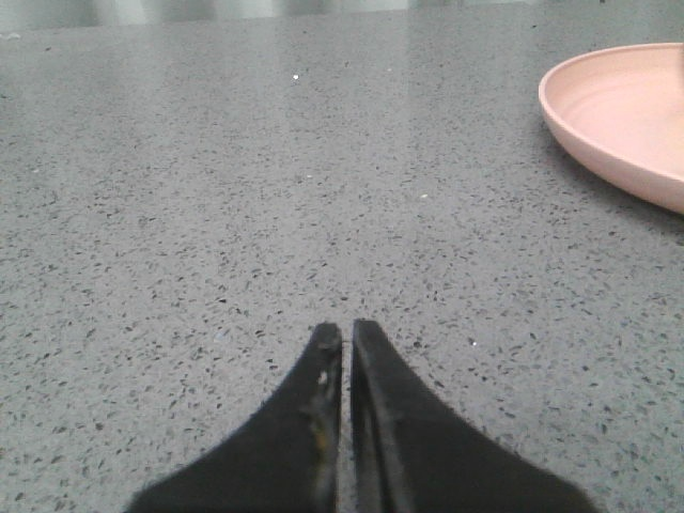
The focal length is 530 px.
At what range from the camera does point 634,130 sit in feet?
0.978

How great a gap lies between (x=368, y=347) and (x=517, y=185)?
0.621ft

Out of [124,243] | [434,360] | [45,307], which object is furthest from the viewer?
[124,243]

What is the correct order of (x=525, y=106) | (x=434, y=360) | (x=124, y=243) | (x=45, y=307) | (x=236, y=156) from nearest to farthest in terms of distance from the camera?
(x=434, y=360), (x=45, y=307), (x=124, y=243), (x=236, y=156), (x=525, y=106)

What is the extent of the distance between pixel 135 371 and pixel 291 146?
6.81 inches

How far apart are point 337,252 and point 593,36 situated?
0.381 metres

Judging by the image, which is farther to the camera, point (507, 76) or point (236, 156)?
point (507, 76)

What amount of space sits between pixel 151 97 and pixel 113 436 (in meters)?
0.297

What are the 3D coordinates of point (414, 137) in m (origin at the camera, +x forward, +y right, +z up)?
(0.314, 0.043, 0.058)

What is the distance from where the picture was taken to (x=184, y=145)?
1.046 ft

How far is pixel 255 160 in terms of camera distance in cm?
29.8

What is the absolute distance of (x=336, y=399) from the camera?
85 millimetres

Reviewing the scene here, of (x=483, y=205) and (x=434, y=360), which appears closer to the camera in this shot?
(x=434, y=360)

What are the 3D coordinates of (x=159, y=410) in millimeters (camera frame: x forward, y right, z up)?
(160, -55, -53)

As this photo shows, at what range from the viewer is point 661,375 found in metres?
0.163

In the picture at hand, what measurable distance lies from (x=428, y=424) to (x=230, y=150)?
0.865ft

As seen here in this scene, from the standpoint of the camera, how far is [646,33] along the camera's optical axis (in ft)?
1.548

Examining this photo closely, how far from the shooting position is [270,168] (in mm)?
290

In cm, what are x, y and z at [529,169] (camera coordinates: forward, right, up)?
(27.4, 9.7, 3.4)

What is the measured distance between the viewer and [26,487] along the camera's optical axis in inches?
5.59

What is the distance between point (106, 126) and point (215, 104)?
73mm

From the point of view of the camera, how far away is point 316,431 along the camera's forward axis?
0.228 feet

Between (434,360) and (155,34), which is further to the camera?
(155,34)
